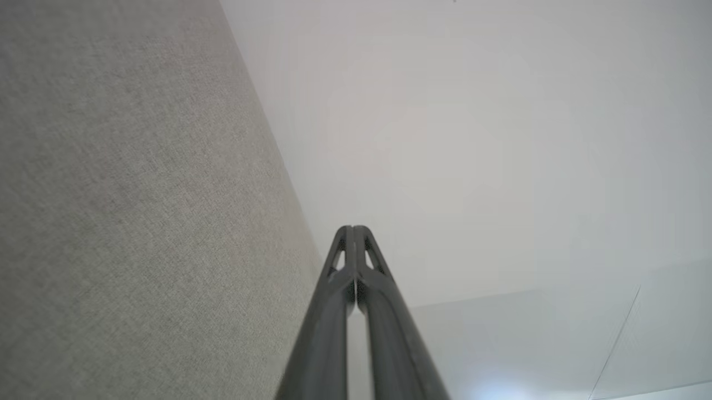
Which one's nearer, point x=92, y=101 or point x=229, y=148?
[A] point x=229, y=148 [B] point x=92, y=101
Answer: [B] point x=92, y=101
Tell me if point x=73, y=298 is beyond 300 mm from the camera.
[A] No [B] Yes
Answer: [A] No
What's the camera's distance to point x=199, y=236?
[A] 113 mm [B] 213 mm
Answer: [B] 213 mm
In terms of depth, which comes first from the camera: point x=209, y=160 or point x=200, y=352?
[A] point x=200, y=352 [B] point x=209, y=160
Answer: [A] point x=200, y=352
